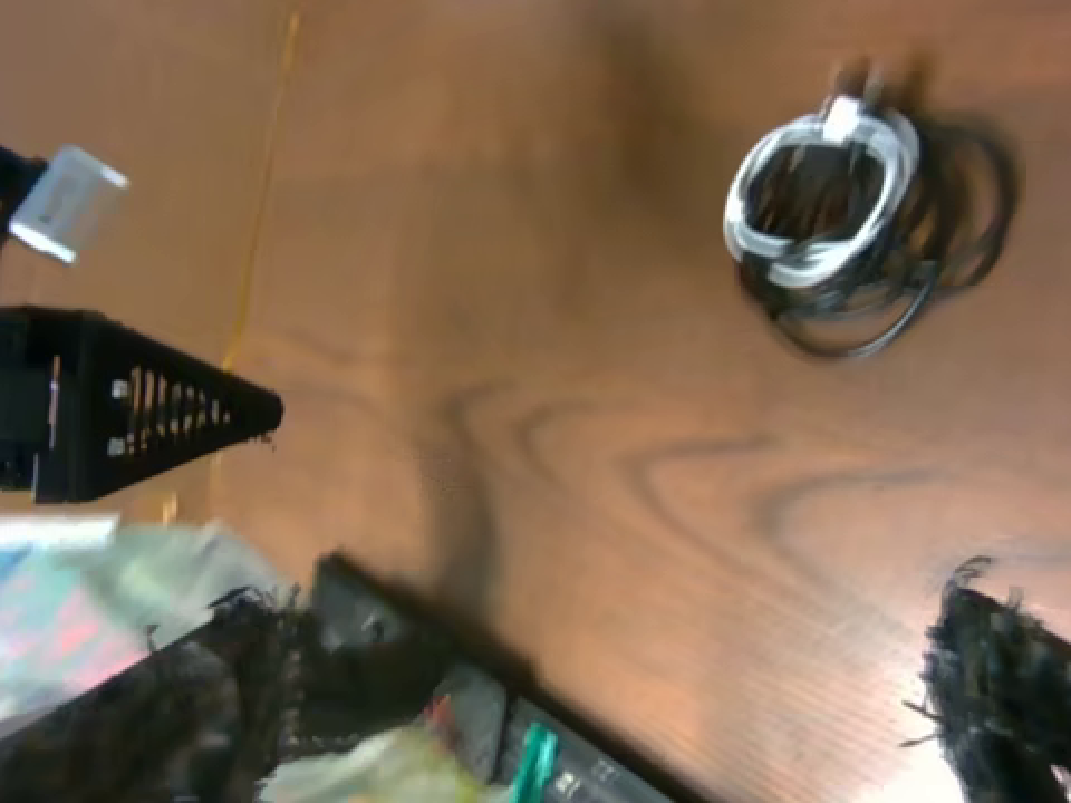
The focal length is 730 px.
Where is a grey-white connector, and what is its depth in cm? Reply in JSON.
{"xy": [79, 188], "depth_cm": 27.4}
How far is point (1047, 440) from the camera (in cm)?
30.4
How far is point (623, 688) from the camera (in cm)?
44.7
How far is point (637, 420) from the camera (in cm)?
46.2
